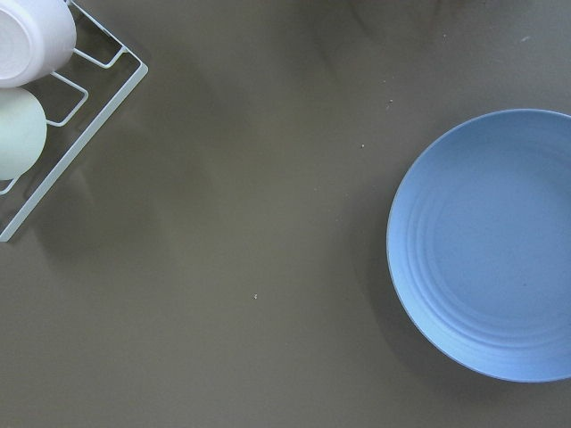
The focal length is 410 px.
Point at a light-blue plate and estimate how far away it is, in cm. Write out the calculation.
Location: (492, 241)
Endpoints: (478, 117), (478, 372)
Apparent size = 372 - 117 = 255 px
True size ~ 21.4 cm
Distance from the camera = focal length * true size / apparent size = 410 * 21.4 / 255 = 34.4 cm
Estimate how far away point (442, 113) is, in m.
0.38
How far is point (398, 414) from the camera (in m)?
0.37
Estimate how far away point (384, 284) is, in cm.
37.8
